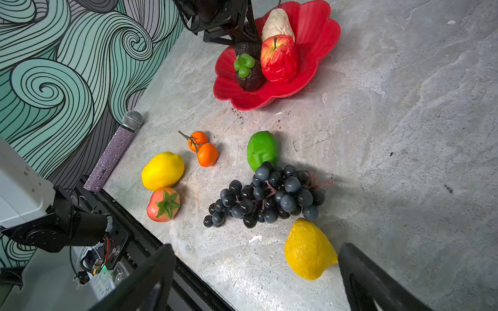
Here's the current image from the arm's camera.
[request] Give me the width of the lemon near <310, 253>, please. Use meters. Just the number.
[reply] 0.047
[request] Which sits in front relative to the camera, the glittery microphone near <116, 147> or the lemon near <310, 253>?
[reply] lemon
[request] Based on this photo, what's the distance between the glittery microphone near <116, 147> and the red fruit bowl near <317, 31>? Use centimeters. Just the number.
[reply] 58.1
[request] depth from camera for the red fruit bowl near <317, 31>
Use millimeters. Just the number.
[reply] 329
